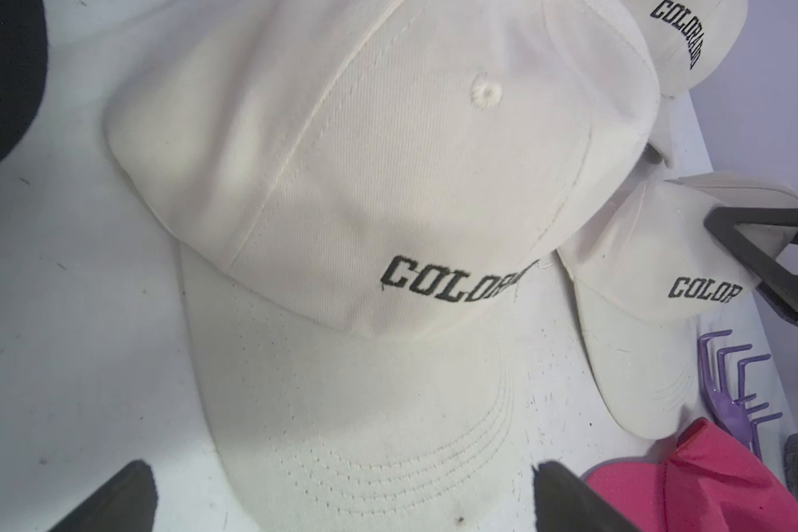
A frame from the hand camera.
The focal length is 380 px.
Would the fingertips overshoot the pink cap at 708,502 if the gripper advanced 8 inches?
yes
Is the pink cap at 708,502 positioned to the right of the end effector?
yes
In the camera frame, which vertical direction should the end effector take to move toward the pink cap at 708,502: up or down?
down
